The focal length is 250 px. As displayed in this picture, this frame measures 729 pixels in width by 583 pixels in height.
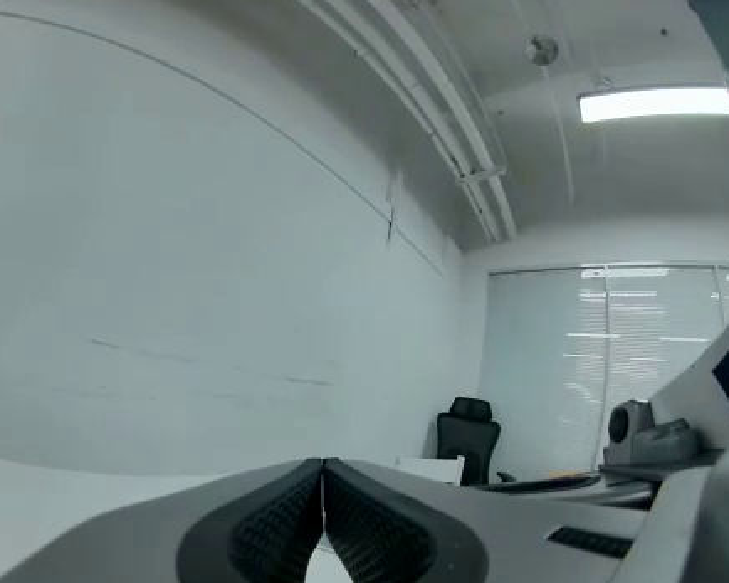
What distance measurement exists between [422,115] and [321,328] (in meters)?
1.42

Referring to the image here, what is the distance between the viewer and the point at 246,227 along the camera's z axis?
0.91 m

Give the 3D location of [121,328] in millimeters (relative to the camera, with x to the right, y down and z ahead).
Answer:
(-712, 84, 542)

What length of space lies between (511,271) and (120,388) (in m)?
2.88

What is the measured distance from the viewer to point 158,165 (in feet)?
2.19

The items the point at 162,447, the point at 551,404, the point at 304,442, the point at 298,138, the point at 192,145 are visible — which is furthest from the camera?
the point at 551,404

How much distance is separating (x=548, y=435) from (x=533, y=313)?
1.04 meters

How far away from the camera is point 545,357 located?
1.95 meters

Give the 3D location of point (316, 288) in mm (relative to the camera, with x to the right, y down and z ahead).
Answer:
(-218, -18, 1157)

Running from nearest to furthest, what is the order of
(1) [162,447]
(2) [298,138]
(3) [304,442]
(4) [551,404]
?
(1) [162,447] < (3) [304,442] < (2) [298,138] < (4) [551,404]

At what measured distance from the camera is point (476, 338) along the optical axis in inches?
92.54

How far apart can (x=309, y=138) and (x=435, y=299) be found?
1502mm

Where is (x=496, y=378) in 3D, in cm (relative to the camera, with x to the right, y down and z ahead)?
(120.0, 73.9, 211.1)

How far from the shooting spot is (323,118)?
1.32 metres

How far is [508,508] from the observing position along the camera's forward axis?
50 mm

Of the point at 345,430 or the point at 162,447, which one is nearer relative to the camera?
the point at 162,447

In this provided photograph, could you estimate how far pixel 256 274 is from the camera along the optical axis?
92.6 centimetres

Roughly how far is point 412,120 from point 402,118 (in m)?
0.17

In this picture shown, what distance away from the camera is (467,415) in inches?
74.24

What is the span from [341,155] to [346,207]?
0.32 metres

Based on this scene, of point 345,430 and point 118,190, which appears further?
point 345,430

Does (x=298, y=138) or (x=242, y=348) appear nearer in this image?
(x=242, y=348)

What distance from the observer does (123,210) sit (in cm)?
57.5
